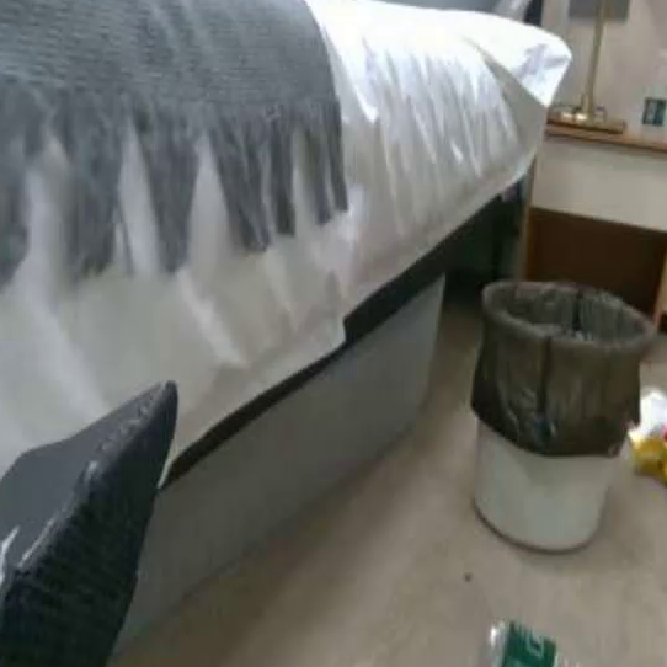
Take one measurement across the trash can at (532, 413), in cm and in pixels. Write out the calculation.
Real size ≈ 21.5 cm
Edges: (473, 407), (630, 424)
Size in pixels = √((630 − 473)² + (424 − 407)²) = 158 px
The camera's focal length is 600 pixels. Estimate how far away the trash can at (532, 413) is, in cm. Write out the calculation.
Distance from the camera = focal length × real size ÷ size in pixels = 600 × 21.5 ÷ 158 = 81.6 cm
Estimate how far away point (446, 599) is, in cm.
78.1
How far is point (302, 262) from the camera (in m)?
0.609
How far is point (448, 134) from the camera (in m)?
0.979
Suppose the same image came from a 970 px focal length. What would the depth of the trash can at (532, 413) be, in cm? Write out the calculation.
Distance from the camera = focal length × real size ÷ size in pixels = 970 × 21.5 ÷ 158 = 132.0 cm
